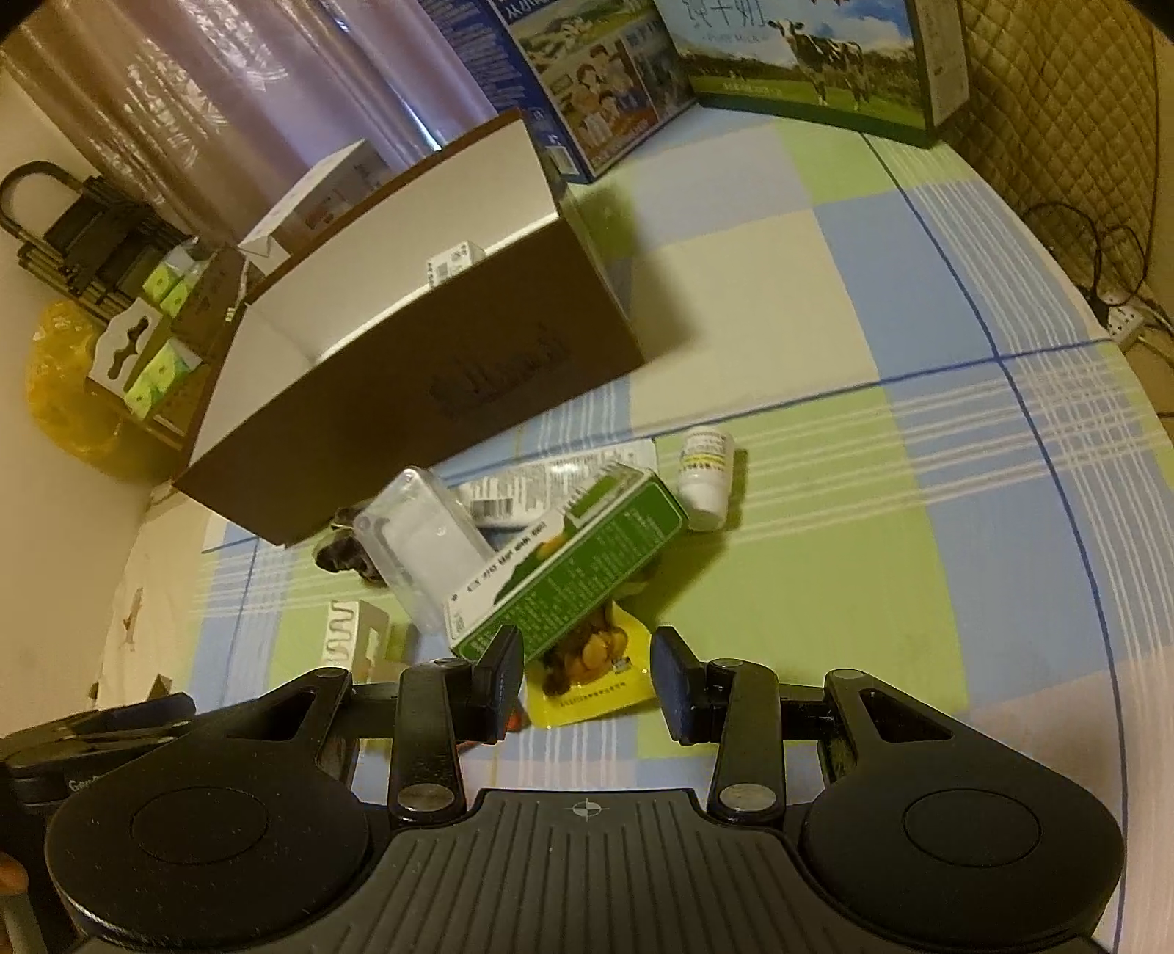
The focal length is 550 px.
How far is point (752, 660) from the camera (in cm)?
22.8
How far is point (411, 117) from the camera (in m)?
1.144
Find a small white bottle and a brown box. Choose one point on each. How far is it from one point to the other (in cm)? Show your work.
Small white bottle: pixel (706, 455), depth ≈ 25.9 cm
Brown box: pixel (352, 372), depth ≈ 28.8 cm
Gap across the image ≈ 19.9 cm
Depth gap = 28.8 − 25.9 = 2.9 cm
Distance = √(gap across the image² + depth gap²) = √(19.9² + 2.9²) = 20.1 cm
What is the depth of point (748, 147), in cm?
40.7
